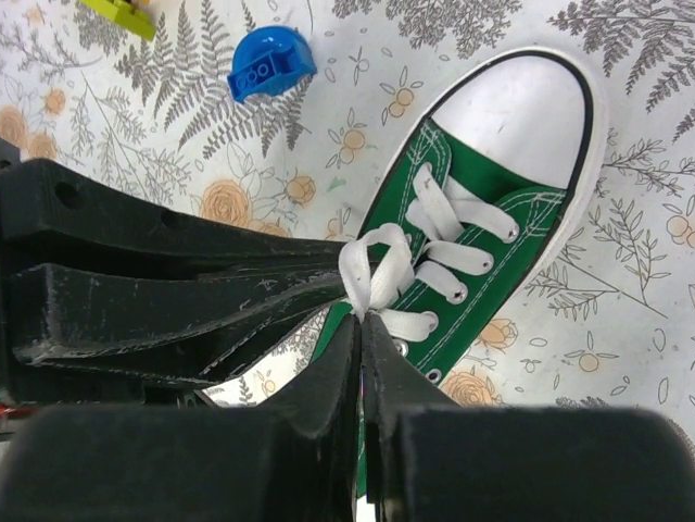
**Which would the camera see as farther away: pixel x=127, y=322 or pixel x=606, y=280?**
That's pixel x=606, y=280.

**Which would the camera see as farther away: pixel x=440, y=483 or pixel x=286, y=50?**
That's pixel x=286, y=50.

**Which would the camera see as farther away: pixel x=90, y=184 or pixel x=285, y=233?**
That's pixel x=285, y=233.

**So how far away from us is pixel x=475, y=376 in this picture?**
Maybe 0.254 metres.

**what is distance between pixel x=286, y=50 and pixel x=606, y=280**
Roughly 0.212 metres in a straight line.

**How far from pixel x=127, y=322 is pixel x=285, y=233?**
Close to 0.175 metres.

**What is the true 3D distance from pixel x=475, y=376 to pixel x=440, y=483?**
About 0.237 metres, straight-line.

